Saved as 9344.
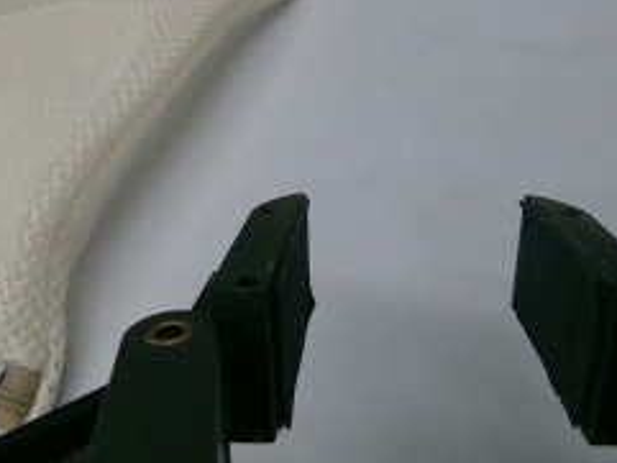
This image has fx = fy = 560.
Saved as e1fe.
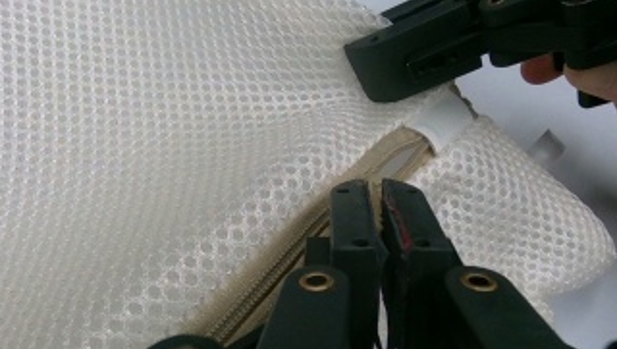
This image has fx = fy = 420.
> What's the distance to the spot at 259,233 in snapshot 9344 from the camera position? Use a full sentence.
Measured from the camera, the spot at 259,233 in snapshot 9344 is 3.5 inches away.
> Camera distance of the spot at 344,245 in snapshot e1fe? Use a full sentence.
The z-distance from the camera to the spot at 344,245 in snapshot e1fe is 3.0 inches.
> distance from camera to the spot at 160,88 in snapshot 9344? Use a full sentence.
Along the camera's viewing axis, the spot at 160,88 in snapshot 9344 is 8.5 inches out.
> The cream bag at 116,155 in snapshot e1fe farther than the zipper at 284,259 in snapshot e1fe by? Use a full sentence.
Taking the zipper at 284,259 in snapshot e1fe as the reference, the cream bag at 116,155 in snapshot e1fe is farther away by 1.9 inches.
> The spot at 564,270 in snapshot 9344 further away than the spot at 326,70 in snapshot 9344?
nope
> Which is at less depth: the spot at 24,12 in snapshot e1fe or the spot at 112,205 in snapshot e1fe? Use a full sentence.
Between the spot at 24,12 in snapshot e1fe and the spot at 112,205 in snapshot e1fe, the one closer to the camera is the spot at 112,205 in snapshot e1fe.
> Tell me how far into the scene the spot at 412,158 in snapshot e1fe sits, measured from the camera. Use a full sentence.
The range from the camera to the spot at 412,158 in snapshot e1fe is 6.3 inches.
